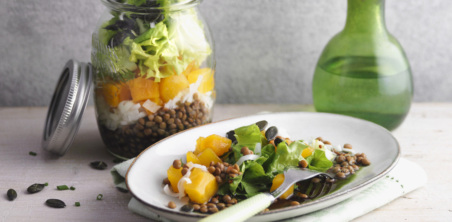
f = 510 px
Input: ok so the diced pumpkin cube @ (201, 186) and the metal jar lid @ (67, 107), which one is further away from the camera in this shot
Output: the metal jar lid
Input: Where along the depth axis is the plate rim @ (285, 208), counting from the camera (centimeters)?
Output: approximately 36.0 cm
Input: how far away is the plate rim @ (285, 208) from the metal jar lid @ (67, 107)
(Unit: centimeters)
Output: approximately 22.9 cm
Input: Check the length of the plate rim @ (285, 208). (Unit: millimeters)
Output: approximately 209 mm
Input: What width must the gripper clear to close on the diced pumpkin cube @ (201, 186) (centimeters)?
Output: approximately 2.5 cm
